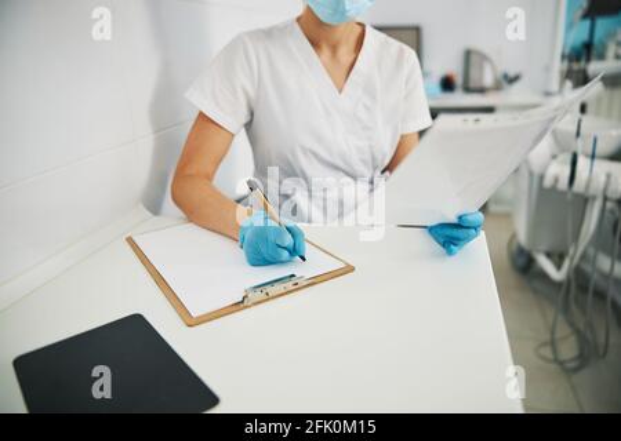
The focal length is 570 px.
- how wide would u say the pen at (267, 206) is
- 0.012 m
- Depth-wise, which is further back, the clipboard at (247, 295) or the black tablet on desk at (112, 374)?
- the clipboard
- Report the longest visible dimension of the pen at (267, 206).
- 0.148 m
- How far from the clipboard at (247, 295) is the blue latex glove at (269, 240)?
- 0.099 m
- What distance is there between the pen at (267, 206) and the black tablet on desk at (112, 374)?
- 0.321 m
